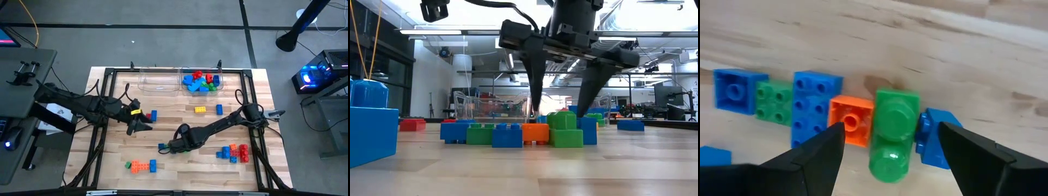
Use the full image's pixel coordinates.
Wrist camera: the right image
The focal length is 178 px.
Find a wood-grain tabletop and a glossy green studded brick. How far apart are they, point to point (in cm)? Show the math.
Wood-grain tabletop: pixel (918, 44), depth: about 13.5 cm
Glossy green studded brick: pixel (894, 133), depth: about 11.7 cm
Difference across the image: about 6.7 cm
Depth difference = 13.5 - 11.7 = 1.8 cm
Distance = sqrt(difference across the image^2 + depth difference^2) = sqrt(6.7^2 + 1.8^2) = 6.9 cm
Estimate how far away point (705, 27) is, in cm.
15.5
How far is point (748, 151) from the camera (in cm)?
17.8
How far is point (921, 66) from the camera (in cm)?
13.8
